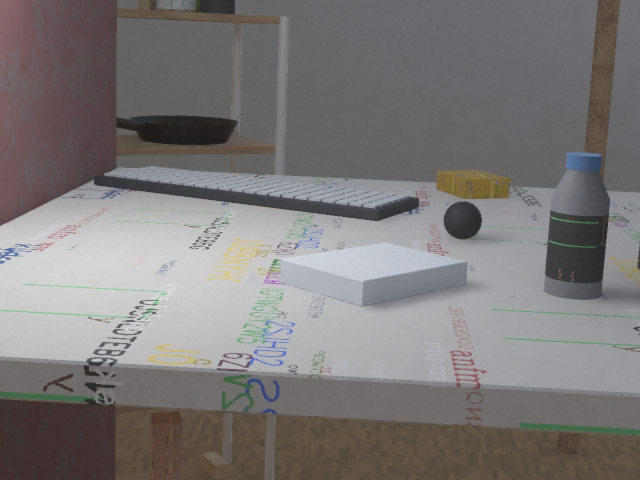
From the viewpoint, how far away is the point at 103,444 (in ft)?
5.480

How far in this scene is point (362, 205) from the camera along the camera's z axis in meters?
1.283

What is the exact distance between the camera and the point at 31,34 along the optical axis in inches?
48.31

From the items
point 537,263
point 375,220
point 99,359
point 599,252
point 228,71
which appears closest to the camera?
point 99,359

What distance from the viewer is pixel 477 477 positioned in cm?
265.1

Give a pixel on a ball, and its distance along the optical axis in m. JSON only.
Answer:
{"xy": [462, 220], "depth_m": 1.147}

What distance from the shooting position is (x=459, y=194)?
4.861 ft

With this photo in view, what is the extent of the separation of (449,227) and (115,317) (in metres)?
0.473

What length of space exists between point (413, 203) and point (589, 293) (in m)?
0.465

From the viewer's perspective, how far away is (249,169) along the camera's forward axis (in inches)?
198.34

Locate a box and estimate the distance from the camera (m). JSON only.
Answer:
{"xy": [373, 273], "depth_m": 0.886}

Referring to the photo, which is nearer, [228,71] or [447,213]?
[447,213]

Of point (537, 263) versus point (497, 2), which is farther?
point (497, 2)

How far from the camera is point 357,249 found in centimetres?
98.2

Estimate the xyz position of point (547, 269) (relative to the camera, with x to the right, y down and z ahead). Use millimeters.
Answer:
(204, 26, 933)

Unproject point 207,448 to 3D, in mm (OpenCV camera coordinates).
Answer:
(-298, 553, 2764)

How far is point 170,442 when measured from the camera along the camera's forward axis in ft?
7.829

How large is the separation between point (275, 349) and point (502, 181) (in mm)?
818

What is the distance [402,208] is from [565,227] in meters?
0.431
